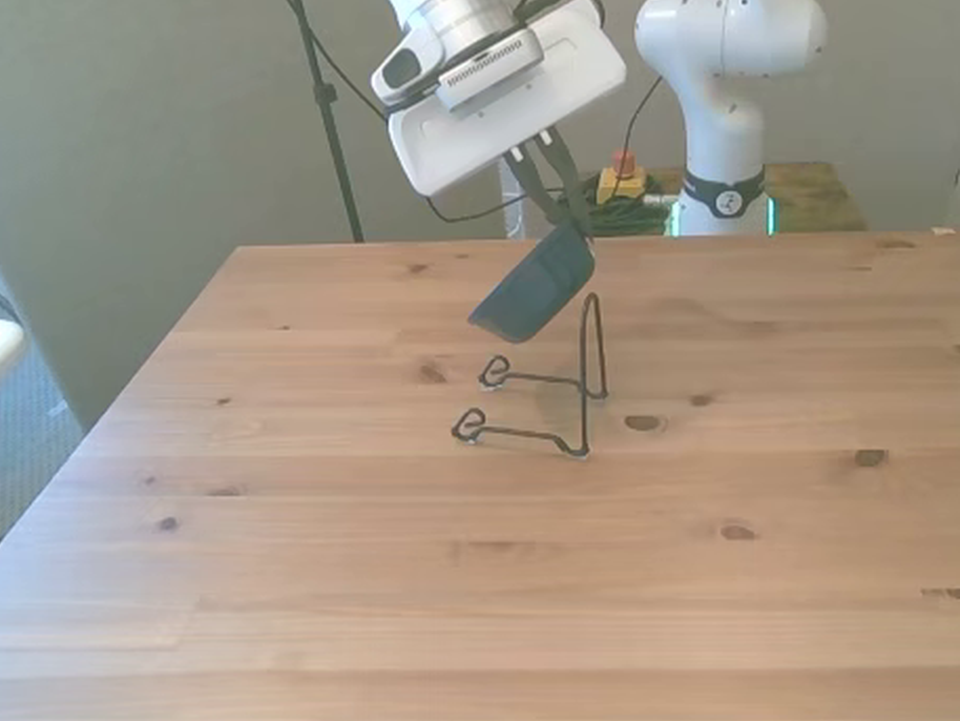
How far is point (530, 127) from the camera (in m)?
0.670
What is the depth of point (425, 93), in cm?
65.3
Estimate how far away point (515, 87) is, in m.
0.666
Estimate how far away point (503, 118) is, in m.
0.668
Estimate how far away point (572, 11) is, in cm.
66.3
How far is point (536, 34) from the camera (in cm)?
66.2
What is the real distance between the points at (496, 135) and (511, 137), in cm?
1.2
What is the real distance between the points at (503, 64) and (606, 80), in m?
0.084
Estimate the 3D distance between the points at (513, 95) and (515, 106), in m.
0.009
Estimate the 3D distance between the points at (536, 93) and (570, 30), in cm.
5.7
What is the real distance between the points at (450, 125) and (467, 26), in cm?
7.9
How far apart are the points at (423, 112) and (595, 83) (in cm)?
14.1
